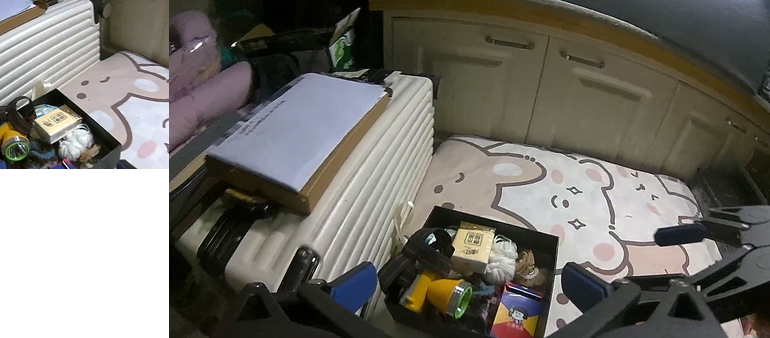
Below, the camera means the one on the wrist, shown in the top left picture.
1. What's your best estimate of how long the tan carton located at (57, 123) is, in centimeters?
Approx. 8 cm
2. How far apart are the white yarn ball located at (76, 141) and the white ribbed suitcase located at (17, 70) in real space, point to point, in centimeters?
Approx. 19 cm
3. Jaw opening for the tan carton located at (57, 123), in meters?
Approx. 0.06 m
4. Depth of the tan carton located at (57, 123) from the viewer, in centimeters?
Approx. 37 cm
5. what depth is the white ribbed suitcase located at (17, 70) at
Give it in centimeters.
Approx. 42 cm
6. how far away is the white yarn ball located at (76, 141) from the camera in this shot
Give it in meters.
Approx. 0.37 m
